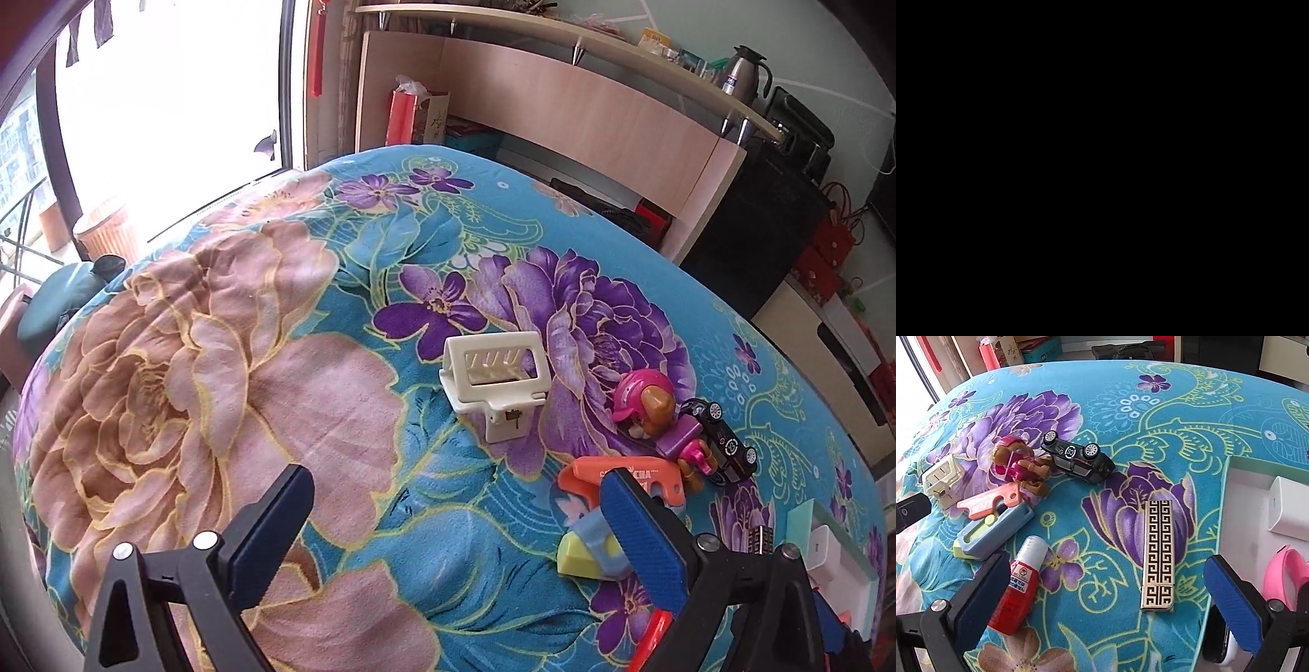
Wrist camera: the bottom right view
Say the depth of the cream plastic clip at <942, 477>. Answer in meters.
0.207 meters
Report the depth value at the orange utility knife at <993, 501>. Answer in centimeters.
17.9 centimeters
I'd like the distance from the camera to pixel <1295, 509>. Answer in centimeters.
12.1 centimeters
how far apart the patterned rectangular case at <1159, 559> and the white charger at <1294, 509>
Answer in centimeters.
10.6 centimeters
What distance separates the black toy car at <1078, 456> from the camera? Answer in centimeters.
18.1 centimeters
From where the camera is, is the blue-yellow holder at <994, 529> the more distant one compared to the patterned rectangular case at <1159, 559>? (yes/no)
yes
